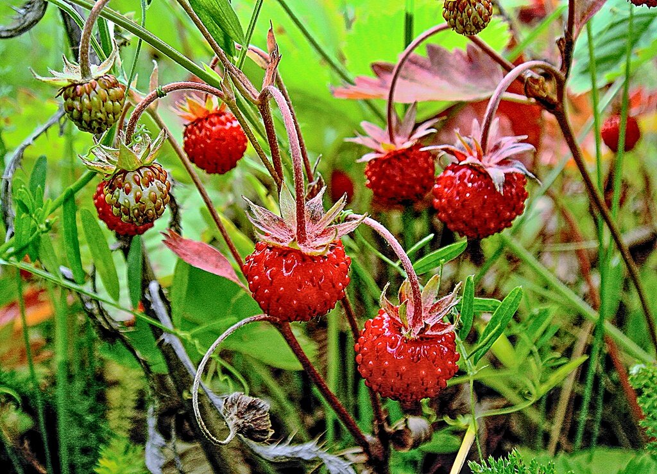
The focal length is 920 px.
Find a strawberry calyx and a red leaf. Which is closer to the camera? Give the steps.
Strawberry calyx: pixel (313, 223), depth ≈ 11.2 cm
Red leaf: pixel (430, 78), depth ≈ 16.4 cm
Depths: 11.2 < 16.4
Closer: strawberry calyx
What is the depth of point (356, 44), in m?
0.183
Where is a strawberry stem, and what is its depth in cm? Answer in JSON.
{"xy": [295, 158], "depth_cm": 10.5}
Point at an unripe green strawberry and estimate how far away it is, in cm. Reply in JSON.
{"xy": [90, 94], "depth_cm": 10.5}
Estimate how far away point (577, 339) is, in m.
0.195
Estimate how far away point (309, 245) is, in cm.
11.0
